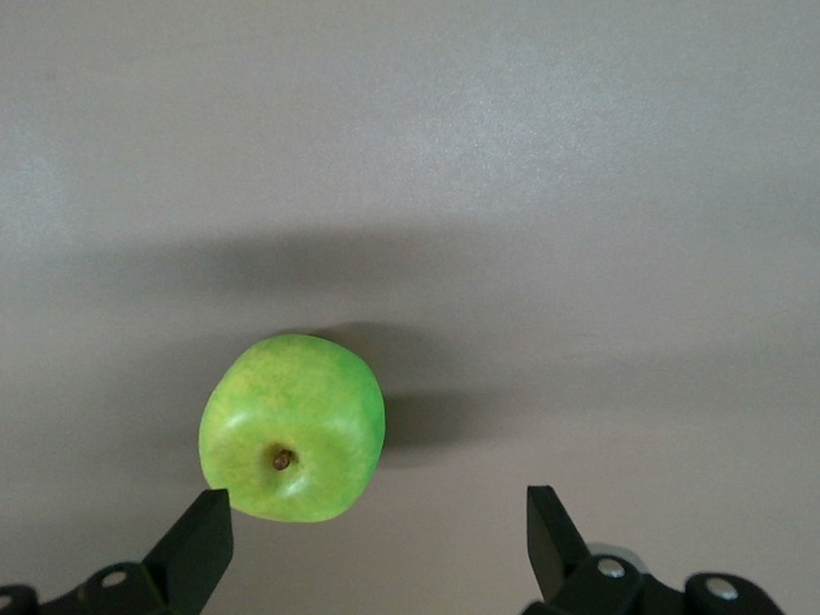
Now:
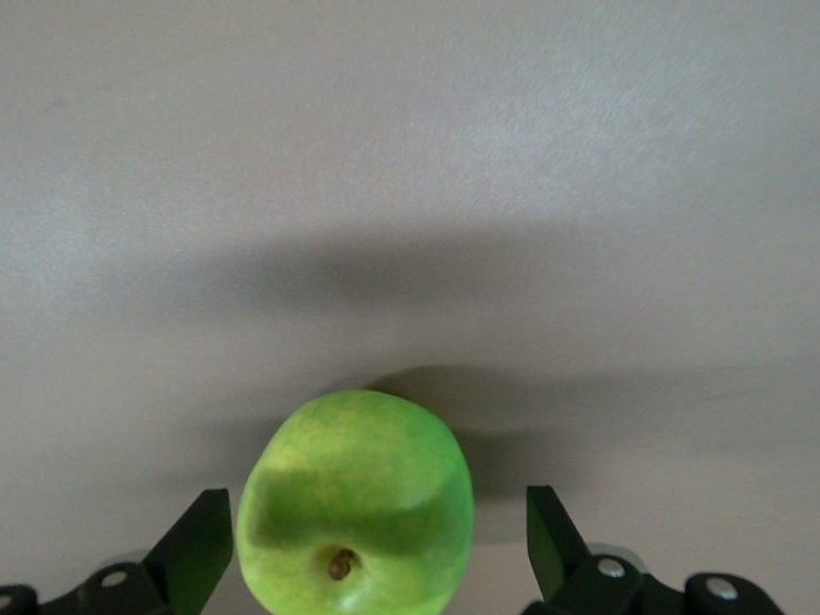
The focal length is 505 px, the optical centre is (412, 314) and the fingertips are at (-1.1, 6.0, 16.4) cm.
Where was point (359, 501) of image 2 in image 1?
[300, 408]
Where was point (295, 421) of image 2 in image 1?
[252, 352]
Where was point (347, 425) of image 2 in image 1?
[293, 355]
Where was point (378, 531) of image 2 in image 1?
[313, 430]
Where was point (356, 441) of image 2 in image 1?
[300, 366]
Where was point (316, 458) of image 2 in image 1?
[268, 377]
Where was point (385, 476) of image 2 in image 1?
[320, 391]
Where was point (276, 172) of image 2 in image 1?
[241, 157]
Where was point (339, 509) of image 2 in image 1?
[285, 413]
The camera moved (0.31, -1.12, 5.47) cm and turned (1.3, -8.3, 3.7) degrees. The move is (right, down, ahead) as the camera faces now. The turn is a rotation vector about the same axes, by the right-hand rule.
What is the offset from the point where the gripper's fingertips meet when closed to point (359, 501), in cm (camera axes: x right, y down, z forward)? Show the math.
In image 1: (300, 408)
Lens distortion: small
With the camera's turn undone = (300, 408) rotated by (-1.3, 8.3, -3.7) degrees = (381, 422)
Shift in y = 422 - 501 = -79 px
Pixels from centre = 422 - 314 = 108 px
Depth = (focal length * move down - pixels from centre * move ahead) / shift = (505 * (-1.12) - 108 * 5.47) / (-79) = (-565.6 - 590.76) / (-79) = -1156.36 / (-79) = 14.6 cm
Right of the camera = (x - centre x) * depth / focal length = (359 - 412) * 14.6 / 505 = -1.5 cm
Down from the camera = (y - centre y) * depth / focal length = (501 - 314) * 14.6 / 505 = 5.4 cm
Offset = (right, down, depth) - fingertips = (-1.5, 5.4, 14.6) - (-1.1, 6.0, 16.4) = (-0.4, -0.6, -1.8) cm
If I closed now, would that point be between the fingertips? yes
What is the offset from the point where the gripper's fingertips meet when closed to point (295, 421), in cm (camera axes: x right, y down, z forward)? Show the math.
In image 1: (252, 352)
Lens distortion: small
With the camera's turn undone = (252, 352) rotated by (-1.3, 8.3, -3.7) degrees = (332, 370)
Shift in y = 370 - 421 = -51 px
Pixels from centre = 370 - 314 = 56 px
Depth = (focal length * move down - pixels from centre * move ahead) / shift = (505 * (-1.12) - 56 * 5.47) / (-51) = (-565.6 - 306.32) / (-51) = -871.92 / (-51) = 17.1 cm
Right of the camera = (x - centre x) * depth / focal length = (295 - 412) * 17.1 / 505 = -4.0 cm
Down from the camera = (y - centre y) * depth / focal length = (421 - 314) * 17.1 / 505 = 3.6 cm
Offset = (right, down, depth) - fingertips = (-4.0, 3.6, 17.1) - (-1.1, 6.0, 16.4) = (-2.9, -2.4, 0.7) cm
If I closed now, would that point be between the fingertips? no
